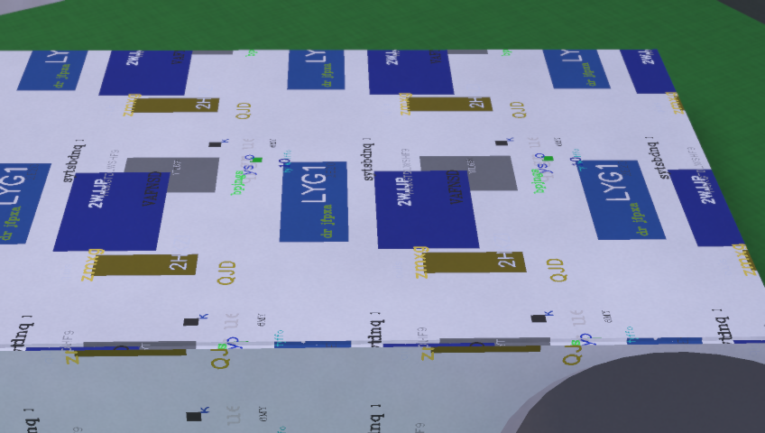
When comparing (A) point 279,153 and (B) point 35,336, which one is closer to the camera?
(B) point 35,336

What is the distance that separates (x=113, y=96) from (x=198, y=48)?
10.2 centimetres

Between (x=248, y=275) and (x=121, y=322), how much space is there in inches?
1.21

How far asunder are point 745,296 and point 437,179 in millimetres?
81

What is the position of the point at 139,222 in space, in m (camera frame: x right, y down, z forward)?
(-0.057, 0.001, 0.317)

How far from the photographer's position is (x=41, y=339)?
28.0cm

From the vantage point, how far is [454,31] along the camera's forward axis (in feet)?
1.57

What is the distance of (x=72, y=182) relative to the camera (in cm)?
33.1

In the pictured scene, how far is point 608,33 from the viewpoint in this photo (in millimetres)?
480

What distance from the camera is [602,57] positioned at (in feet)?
1.28

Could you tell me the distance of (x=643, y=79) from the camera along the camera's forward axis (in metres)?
0.38

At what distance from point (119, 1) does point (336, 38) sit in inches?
3.34

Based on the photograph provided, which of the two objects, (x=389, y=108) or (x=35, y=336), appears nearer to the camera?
(x=35, y=336)

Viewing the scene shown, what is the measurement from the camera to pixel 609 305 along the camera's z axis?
0.961 ft

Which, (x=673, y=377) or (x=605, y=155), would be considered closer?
(x=673, y=377)

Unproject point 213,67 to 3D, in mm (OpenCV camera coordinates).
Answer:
(-48, -42, 383)

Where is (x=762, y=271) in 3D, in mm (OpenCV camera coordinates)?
(101, 15, 361)

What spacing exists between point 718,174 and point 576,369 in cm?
13.7

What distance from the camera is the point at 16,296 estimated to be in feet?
0.96

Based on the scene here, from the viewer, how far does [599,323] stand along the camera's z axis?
0.29 metres

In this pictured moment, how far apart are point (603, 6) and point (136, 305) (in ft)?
0.87
